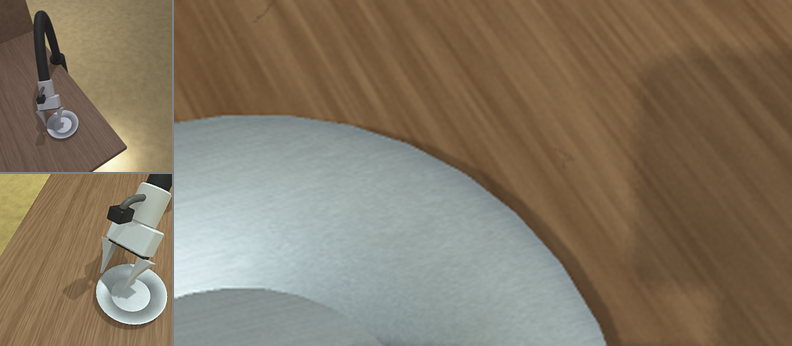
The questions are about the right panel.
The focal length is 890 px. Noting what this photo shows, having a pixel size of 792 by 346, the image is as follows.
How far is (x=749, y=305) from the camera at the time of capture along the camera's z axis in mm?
160

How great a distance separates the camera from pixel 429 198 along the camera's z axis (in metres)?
0.162

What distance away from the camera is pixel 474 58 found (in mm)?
193

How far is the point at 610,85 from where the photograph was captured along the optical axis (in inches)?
7.34

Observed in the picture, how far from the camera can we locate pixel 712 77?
0.185 m

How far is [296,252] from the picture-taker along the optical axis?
0.165 metres

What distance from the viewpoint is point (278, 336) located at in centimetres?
16.1

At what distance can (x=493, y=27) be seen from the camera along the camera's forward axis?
197 mm

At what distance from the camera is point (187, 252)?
0.167 metres
